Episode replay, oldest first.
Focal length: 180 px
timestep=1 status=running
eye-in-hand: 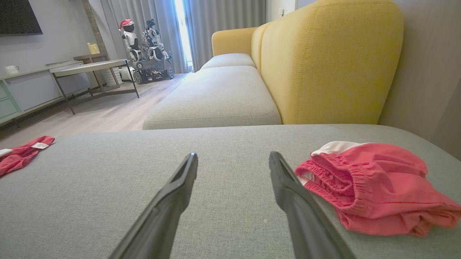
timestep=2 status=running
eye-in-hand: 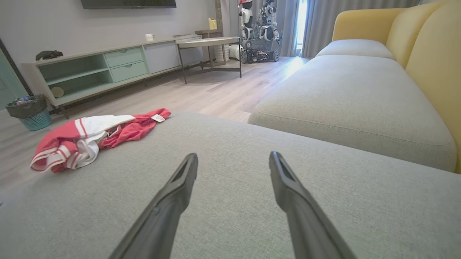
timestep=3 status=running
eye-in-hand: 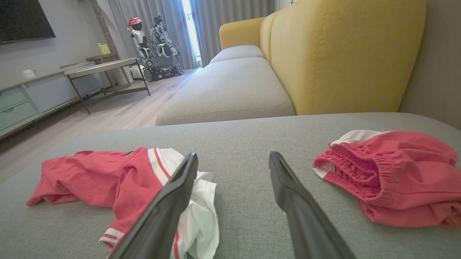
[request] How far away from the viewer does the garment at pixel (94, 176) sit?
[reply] 11.4 inches
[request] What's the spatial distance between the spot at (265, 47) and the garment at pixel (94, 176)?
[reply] 71.3 inches
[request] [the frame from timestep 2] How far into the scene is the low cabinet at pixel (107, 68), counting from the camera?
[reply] 70.3 inches
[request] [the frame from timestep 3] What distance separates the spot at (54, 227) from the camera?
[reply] 10.3 inches
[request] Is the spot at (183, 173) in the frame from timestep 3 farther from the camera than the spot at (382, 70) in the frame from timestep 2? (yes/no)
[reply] no
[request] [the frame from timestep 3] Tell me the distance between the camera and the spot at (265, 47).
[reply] 66.8 inches
